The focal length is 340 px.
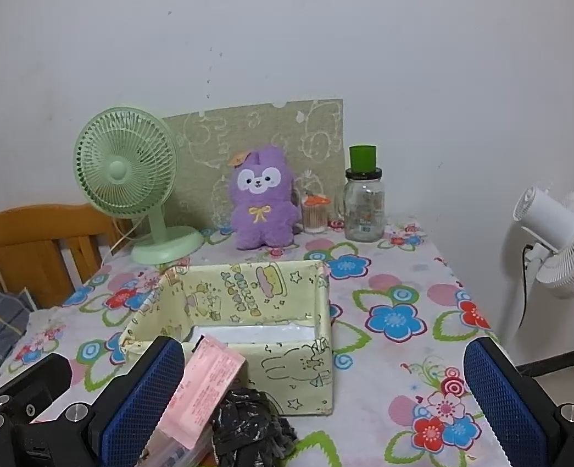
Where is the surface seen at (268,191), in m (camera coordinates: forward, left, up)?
(0.676, 0.038, 0.084)

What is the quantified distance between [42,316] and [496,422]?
3.079 feet

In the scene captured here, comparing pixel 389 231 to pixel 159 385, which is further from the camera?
pixel 389 231

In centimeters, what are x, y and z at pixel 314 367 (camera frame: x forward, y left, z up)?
(26.6, -2.1, -11.1)

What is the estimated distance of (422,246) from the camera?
0.612 meters

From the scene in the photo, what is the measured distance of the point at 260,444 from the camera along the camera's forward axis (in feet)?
0.684

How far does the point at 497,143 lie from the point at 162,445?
0.870 m

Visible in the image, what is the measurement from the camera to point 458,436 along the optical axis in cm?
23.9

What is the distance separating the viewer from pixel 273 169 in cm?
70.1

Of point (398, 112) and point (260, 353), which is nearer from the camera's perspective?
point (260, 353)

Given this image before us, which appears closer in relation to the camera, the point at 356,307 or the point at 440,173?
the point at 356,307

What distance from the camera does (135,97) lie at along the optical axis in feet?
2.360

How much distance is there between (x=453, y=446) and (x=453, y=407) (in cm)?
4.8

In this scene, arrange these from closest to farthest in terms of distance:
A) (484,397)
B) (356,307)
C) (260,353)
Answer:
(484,397) → (260,353) → (356,307)

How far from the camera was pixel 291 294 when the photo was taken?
0.405 metres

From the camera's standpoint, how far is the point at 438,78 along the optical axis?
25.81 inches

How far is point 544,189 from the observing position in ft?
2.353

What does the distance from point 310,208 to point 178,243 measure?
289mm

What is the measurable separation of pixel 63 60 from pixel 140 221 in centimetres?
51.3

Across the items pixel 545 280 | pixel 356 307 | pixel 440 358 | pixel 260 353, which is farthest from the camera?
pixel 545 280

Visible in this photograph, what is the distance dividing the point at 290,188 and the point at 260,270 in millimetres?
333

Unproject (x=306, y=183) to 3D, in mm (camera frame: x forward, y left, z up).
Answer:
(776, -45, 114)

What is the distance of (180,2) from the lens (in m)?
0.626
